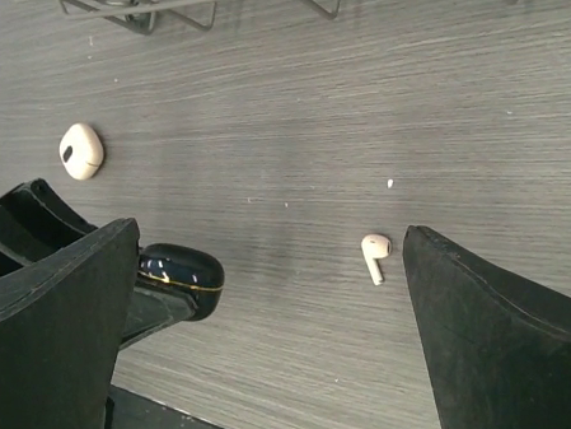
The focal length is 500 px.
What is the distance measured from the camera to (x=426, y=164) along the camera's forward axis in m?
0.310

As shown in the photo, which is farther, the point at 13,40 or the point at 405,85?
the point at 13,40

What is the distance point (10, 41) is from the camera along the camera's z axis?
59.8cm

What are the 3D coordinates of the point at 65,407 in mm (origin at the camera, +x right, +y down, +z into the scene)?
(-46, 40, 105)

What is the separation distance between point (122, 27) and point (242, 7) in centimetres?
15.1

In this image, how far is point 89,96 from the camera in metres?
0.504

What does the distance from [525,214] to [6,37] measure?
626 millimetres

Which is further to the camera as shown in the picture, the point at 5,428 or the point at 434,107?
the point at 434,107

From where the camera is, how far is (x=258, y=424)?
370 mm

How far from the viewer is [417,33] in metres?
0.316

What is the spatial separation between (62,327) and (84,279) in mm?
13

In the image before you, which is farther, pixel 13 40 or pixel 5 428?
pixel 13 40

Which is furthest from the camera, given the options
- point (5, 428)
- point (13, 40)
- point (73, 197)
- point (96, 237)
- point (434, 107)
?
point (13, 40)

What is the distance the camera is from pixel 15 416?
0.085 metres

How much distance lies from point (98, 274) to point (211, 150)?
295 mm

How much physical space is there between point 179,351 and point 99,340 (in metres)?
0.306

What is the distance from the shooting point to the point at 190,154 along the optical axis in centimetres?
42.1

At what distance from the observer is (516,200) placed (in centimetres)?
28.1

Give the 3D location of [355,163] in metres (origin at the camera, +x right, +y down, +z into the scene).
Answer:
(0.047, -0.035, 0.337)

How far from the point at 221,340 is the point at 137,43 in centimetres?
28.7

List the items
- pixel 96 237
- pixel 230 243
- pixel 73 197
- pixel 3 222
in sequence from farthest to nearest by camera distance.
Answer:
1. pixel 73 197
2. pixel 230 243
3. pixel 3 222
4. pixel 96 237

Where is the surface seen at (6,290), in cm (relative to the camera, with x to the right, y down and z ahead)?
(-5.2, 1.4, 9.3)

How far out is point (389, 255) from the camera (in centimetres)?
32.0
